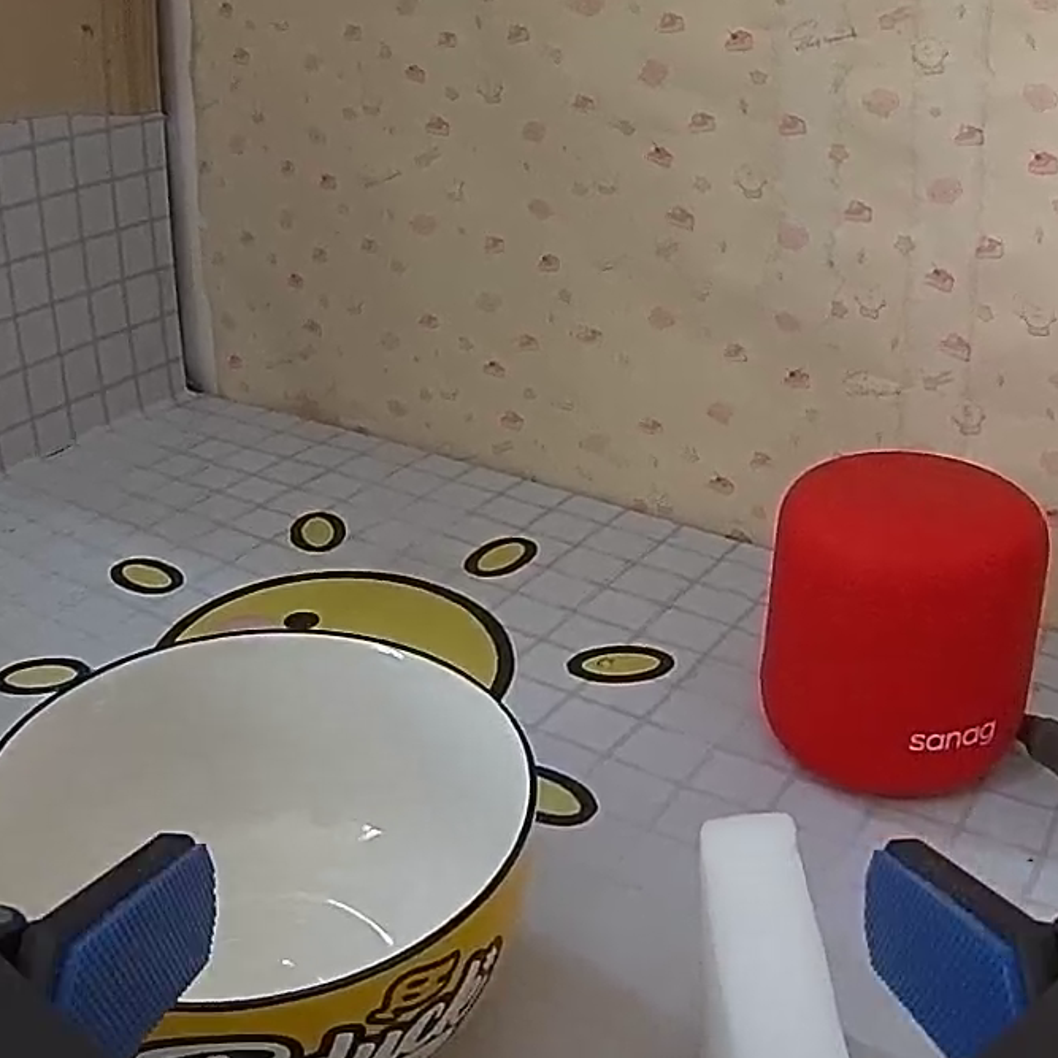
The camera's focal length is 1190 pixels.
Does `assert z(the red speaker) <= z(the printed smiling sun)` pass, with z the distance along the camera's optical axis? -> Yes.
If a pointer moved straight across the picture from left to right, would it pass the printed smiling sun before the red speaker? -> Yes.
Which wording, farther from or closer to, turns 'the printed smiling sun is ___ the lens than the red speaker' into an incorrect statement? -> Closer to.
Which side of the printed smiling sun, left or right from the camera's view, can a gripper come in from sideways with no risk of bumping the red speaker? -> Left.
